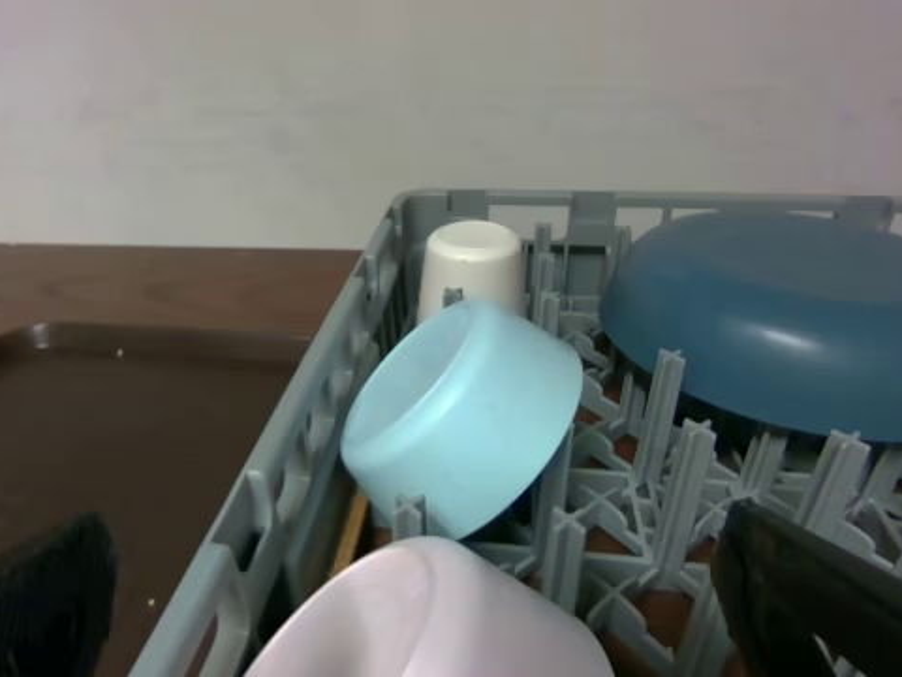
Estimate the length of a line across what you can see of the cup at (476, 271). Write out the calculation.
True size ≈ 5.8 cm
Opposite edges: (423, 271), (523, 271)
Apparent size = 523 − 423 = 100 px
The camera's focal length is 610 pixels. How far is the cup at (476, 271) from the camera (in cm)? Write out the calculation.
Distance = focal length × true size / apparent size = 610 × 5.8 / 100 = 35.4 cm
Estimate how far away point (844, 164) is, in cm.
52.0
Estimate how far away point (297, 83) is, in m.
0.557
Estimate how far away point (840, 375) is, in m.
0.260
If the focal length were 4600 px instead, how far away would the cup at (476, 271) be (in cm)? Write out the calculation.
Distance = focal length × true size / apparent size = 4600 × 5.8 / 100 = 266.8 cm
